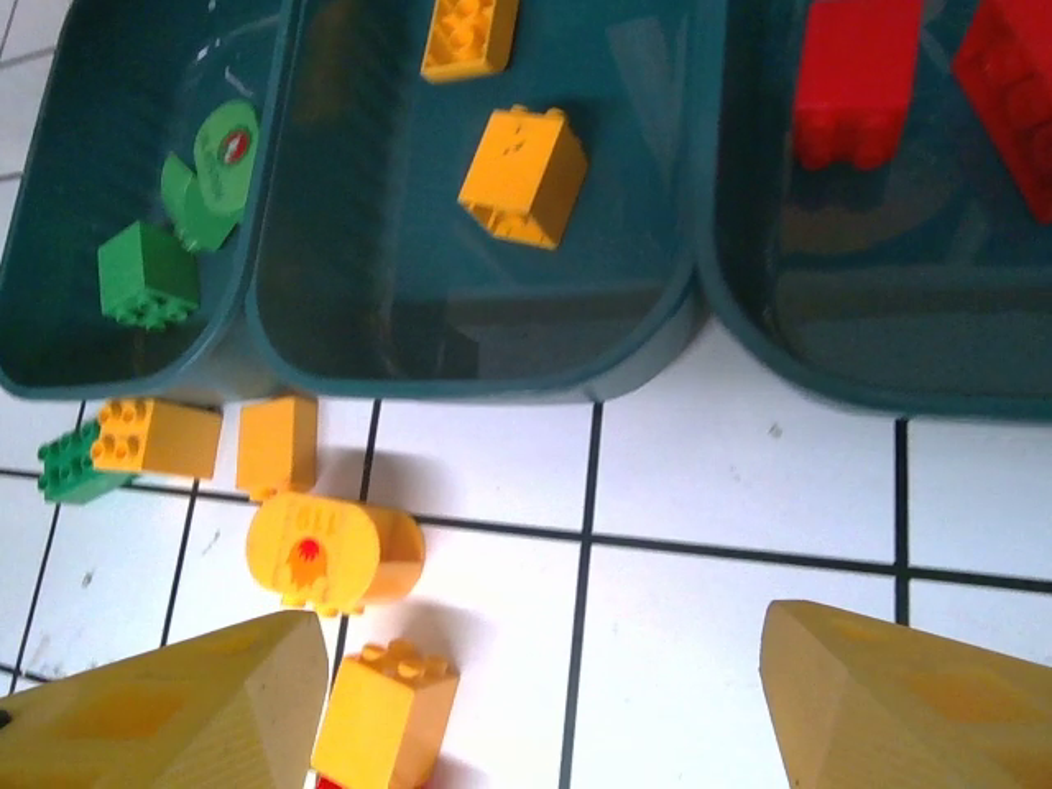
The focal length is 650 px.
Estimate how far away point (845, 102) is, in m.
0.196
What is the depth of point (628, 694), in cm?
21.6
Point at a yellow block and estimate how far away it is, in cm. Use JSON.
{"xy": [158, 438], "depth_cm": 28.6}
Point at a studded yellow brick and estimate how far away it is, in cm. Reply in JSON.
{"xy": [382, 705], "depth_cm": 21.5}
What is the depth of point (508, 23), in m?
0.287
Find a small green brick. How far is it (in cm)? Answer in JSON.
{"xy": [66, 461], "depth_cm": 32.6}
